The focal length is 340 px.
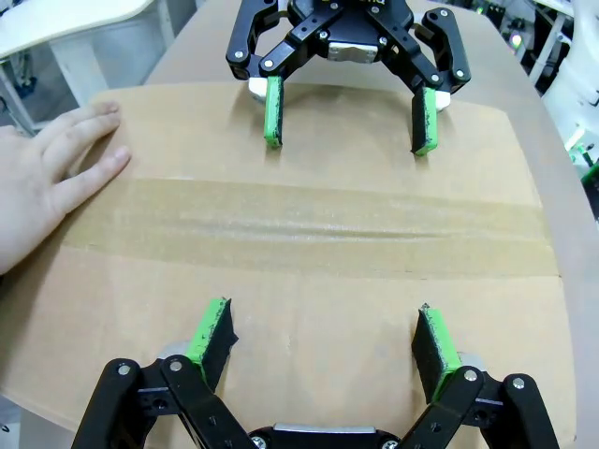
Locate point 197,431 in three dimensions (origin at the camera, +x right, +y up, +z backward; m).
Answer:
(-0.024, -0.048, -0.068)

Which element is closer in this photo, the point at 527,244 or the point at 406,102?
the point at 527,244

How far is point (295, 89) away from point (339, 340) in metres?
0.192

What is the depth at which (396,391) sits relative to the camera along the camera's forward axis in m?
0.139

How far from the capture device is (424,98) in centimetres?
20.1

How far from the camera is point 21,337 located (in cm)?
14.2

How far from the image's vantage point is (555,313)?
6.12 inches

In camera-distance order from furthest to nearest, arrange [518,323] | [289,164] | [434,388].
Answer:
[289,164] → [518,323] → [434,388]

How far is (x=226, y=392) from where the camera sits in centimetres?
13.8

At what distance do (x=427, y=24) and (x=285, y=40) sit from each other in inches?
4.12

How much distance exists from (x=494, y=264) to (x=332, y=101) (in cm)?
16.3

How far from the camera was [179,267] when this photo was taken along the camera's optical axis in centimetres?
17.5

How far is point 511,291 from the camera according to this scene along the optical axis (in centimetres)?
16.4

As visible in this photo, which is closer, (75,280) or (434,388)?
(434,388)

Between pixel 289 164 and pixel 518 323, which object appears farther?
pixel 289 164

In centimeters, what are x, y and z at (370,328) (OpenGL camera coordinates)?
(3.4, -4.8, -15.6)

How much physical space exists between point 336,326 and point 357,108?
6.19 inches

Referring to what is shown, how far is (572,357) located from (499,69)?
45.9cm

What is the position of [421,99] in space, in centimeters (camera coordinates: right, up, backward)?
(8.1, 8.6, -20.5)

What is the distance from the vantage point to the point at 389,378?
0.143 metres

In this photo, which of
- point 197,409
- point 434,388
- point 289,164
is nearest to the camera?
point 197,409

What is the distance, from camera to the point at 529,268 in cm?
17.1

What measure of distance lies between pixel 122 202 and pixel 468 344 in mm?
217
